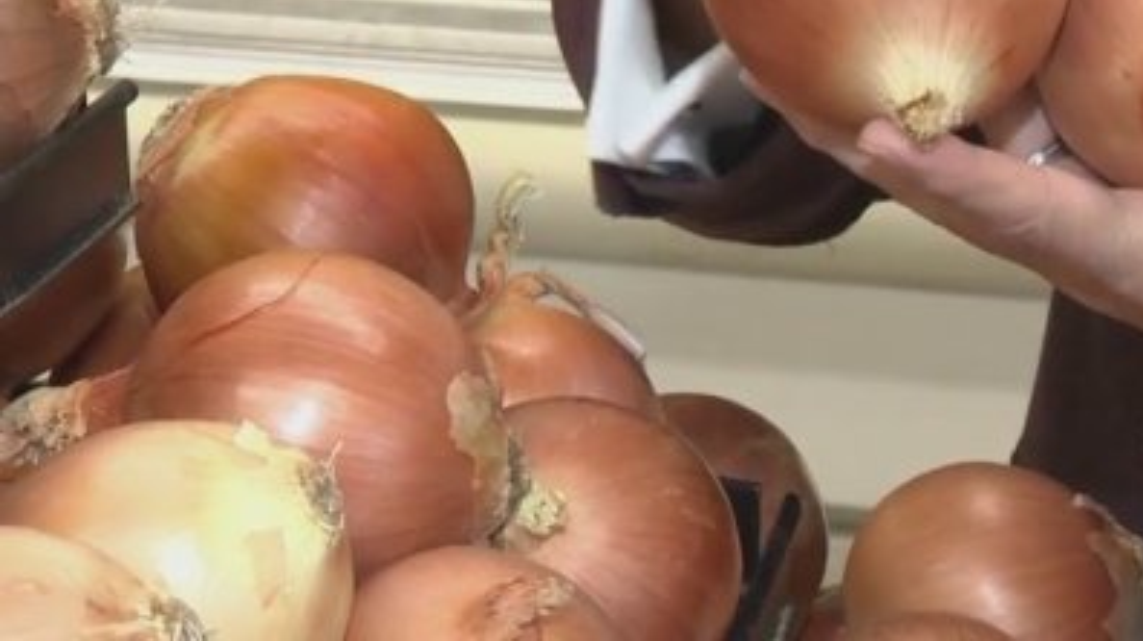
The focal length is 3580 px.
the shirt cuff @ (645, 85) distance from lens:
48.7 inches
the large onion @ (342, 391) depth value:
37.1 inches
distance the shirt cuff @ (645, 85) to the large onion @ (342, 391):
12.2 inches
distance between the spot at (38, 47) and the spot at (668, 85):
12.4 inches
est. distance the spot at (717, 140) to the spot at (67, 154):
13.4 inches
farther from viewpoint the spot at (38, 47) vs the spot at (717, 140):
the spot at (717, 140)
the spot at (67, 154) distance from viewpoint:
38.0 inches
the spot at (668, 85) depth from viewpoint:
48.6 inches
